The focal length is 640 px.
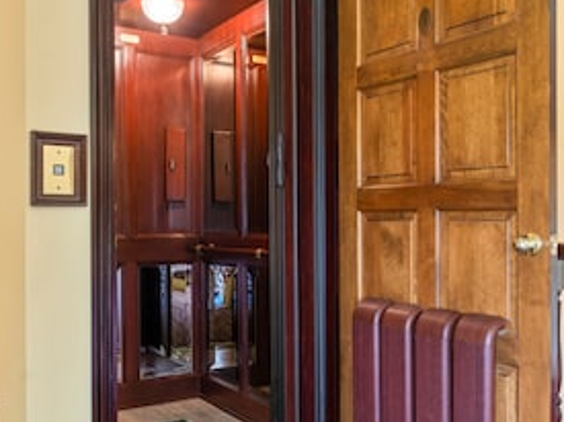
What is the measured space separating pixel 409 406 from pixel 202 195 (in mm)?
2208

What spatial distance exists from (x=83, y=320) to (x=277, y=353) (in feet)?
3.46

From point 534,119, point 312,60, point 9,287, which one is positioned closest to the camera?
point 534,119

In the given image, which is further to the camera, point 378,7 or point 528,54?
point 378,7

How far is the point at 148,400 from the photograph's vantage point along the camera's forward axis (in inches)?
148

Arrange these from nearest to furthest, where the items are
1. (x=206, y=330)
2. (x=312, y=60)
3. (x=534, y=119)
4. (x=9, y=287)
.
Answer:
(x=534, y=119) < (x=9, y=287) < (x=312, y=60) < (x=206, y=330)

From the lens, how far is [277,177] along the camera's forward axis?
283 centimetres

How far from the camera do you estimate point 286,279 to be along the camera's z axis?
109 inches

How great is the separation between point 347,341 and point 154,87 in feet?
7.20

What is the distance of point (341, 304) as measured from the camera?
99.6 inches

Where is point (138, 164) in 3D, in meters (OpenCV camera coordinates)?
(-0.86, -0.28, 3.87)

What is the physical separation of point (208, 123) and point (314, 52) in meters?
1.45

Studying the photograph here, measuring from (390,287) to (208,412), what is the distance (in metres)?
1.75

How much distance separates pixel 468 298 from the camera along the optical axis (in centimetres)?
202

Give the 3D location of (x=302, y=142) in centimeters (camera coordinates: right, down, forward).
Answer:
(9, -29, 275)

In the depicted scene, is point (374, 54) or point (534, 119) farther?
point (374, 54)

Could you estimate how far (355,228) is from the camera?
97.2 inches

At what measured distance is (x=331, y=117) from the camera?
8.80 feet

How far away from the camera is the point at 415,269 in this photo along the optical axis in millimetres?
2215

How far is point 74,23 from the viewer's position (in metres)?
2.00

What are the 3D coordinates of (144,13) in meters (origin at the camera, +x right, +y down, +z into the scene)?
(-0.76, -1.09, 3.58)

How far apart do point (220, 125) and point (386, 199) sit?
1932 millimetres
